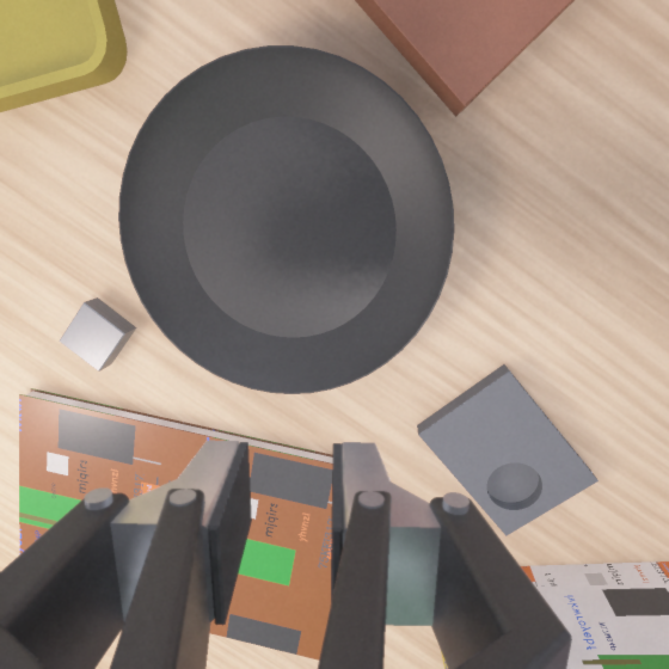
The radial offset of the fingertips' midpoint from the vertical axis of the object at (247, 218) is 6.0 cm.
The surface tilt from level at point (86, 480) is 0 deg.
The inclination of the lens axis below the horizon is 73 deg.
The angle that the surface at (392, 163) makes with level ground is 29 deg.
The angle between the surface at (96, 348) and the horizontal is 0 deg.
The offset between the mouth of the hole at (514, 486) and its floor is 0.9 cm.
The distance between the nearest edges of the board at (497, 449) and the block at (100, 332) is 20.1 cm.
